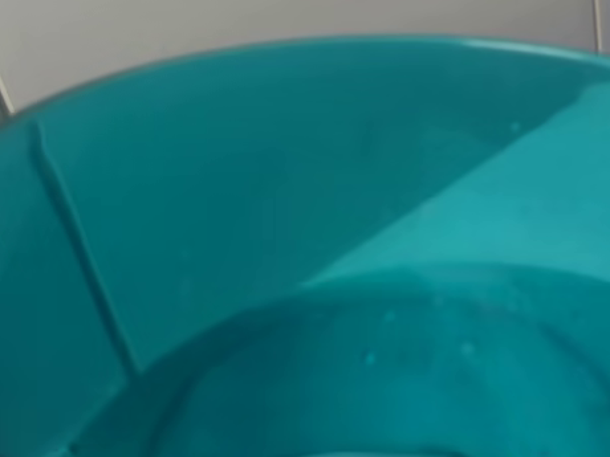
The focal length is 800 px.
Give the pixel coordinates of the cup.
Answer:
(348,339)

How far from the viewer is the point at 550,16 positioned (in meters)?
0.581

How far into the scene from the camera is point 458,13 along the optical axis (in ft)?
1.787

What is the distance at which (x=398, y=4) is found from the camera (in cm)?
52.3

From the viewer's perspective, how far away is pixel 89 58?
0.449 metres

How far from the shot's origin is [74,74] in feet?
1.471
